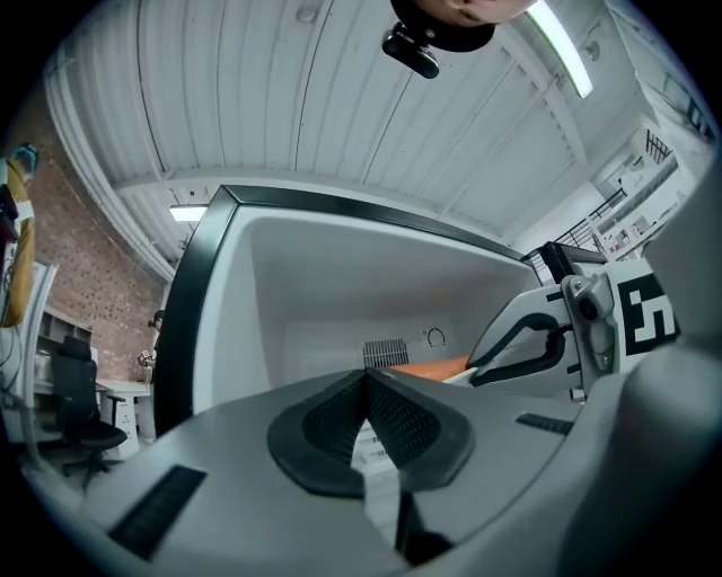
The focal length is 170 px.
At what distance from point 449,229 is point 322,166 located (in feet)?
5.92

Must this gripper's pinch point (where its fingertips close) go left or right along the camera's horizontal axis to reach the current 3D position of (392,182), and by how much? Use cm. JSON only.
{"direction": "right", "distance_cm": 32.1}

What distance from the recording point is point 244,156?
1.17 meters

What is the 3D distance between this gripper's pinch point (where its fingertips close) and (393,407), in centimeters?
3.5

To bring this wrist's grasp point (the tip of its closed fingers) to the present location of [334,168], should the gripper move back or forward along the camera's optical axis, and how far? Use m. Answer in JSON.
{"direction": "forward", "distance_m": 1.384}

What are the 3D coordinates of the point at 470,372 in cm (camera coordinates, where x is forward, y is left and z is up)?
(13.3, -10.1, -7.8)

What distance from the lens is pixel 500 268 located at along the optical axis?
0.19 metres

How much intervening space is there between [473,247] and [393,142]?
1.77 metres

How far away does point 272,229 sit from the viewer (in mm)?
97

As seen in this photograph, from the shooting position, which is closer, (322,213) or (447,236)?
(322,213)

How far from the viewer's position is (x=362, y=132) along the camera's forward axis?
3.931 feet

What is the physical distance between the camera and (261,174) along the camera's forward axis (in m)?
1.29

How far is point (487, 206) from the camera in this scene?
2.07 m

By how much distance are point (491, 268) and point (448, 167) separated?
2.06m

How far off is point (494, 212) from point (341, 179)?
2.37 metres

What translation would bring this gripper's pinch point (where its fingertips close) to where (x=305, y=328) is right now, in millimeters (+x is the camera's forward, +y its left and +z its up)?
(146, 98, -10)

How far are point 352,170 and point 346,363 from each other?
1.85 m

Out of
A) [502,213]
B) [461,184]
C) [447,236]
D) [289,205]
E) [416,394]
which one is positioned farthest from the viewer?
[502,213]

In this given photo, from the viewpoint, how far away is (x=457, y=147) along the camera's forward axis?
1320 mm

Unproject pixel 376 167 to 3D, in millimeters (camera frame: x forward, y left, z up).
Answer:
(1535, -141, 1247)

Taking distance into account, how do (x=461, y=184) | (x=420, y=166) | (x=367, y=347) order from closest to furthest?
(x=367, y=347), (x=420, y=166), (x=461, y=184)

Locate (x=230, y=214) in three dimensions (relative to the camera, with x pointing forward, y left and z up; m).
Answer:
(0.081, 0.078, 0.044)

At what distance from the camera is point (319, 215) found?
103mm

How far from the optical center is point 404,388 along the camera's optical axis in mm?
75

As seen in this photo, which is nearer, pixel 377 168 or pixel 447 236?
pixel 447 236

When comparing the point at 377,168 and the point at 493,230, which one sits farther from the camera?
the point at 493,230

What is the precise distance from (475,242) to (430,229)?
2.61 inches
